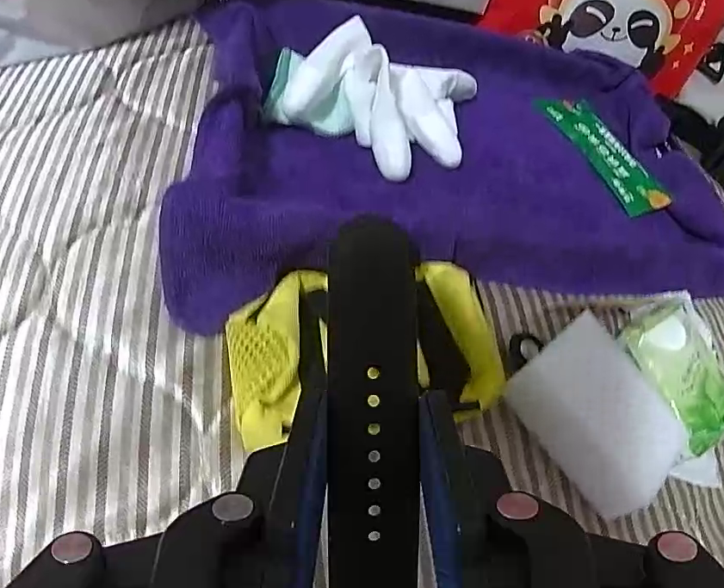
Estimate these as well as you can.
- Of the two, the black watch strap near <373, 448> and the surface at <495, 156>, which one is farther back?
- the surface at <495, 156>
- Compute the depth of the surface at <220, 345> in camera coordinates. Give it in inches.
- 8.3 inches
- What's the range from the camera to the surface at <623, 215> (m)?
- 0.323 metres
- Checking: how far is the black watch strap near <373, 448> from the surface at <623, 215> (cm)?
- 29.1 centimetres
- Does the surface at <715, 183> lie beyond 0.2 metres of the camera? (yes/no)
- yes
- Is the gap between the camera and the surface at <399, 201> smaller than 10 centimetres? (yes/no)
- no
